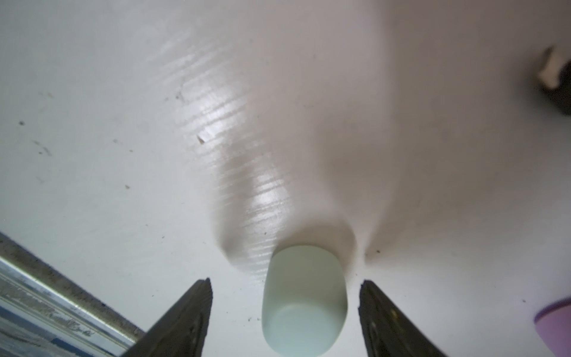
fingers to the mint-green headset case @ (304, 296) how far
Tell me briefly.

1.4 cm.

